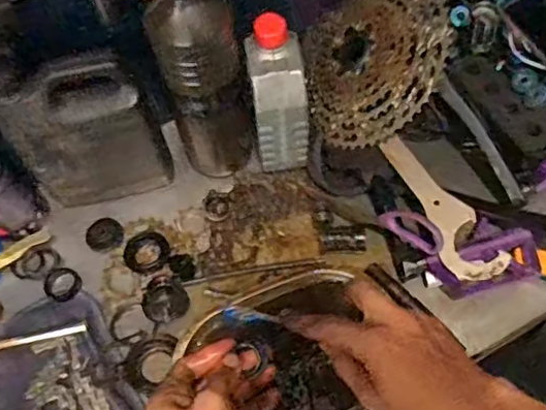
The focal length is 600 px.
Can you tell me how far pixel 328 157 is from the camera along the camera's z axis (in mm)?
664

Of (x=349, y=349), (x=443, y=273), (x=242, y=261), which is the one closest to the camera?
(x=349, y=349)

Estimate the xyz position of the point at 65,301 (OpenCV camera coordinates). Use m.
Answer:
(-0.215, 0.101, 0.639)

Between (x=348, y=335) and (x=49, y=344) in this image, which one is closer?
(x=348, y=335)

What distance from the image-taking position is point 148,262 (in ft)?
2.13

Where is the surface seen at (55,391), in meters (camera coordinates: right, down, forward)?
(-0.208, 0.180, 0.588)

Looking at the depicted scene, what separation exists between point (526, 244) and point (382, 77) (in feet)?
0.74

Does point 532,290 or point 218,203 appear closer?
point 532,290

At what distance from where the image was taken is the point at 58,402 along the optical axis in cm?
58.0

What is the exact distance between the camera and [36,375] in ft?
1.97

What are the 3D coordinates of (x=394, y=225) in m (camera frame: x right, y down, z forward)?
(0.125, 0.021, 0.598)

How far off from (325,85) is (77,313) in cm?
35.9

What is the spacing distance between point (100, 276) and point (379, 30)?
392mm

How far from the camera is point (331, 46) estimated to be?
2.194ft

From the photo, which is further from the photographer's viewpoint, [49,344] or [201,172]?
[201,172]

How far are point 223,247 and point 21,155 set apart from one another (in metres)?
0.22

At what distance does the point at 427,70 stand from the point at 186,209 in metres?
0.30

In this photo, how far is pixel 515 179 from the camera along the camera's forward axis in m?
0.62

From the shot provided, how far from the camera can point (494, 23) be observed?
0.67m

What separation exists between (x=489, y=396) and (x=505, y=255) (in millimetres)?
200

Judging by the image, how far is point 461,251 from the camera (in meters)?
0.60

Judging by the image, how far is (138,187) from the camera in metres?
0.68

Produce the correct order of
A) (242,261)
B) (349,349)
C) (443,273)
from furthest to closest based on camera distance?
(242,261) > (443,273) > (349,349)
